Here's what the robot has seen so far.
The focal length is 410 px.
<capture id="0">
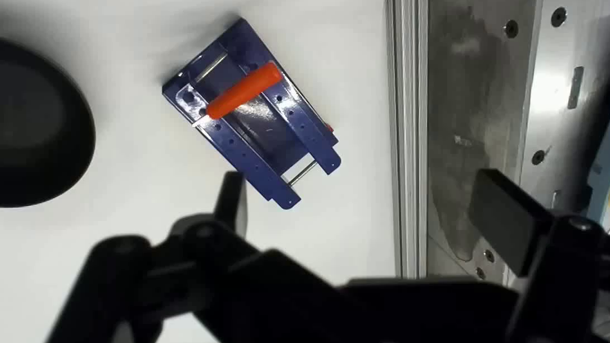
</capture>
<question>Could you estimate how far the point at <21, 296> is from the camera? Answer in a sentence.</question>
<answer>The point at <21, 296> sits about 18.2 inches away.</answer>
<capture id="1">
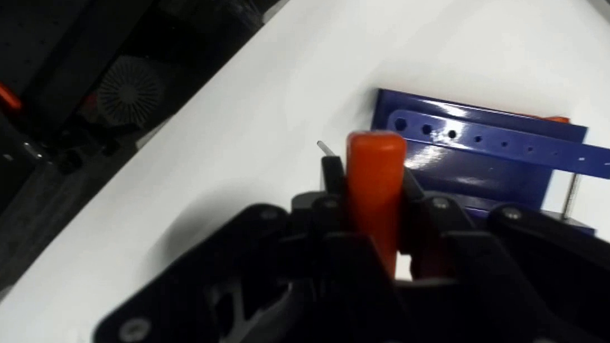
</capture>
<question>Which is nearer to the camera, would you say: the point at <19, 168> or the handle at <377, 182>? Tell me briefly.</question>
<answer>The handle at <377, 182>, I think.</answer>
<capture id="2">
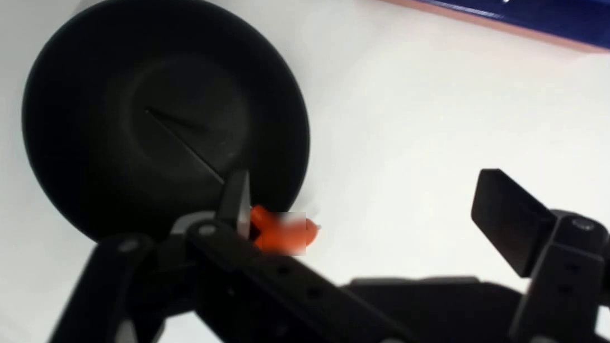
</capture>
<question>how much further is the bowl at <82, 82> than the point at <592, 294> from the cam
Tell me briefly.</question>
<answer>About 7.4 inches further away.</answer>
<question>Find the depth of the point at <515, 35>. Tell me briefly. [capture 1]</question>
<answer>Depth: 15.9 inches.</answer>
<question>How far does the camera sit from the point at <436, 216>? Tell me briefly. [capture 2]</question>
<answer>Approximately 13.6 inches.</answer>
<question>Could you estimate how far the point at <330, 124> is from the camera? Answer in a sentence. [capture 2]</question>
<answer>It's about 12.6 inches away.</answer>
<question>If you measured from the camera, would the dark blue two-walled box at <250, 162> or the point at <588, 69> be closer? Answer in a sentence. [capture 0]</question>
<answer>I'd say the point at <588, 69>.</answer>
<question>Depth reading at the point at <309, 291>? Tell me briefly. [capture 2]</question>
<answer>3.2 inches from the camera.</answer>
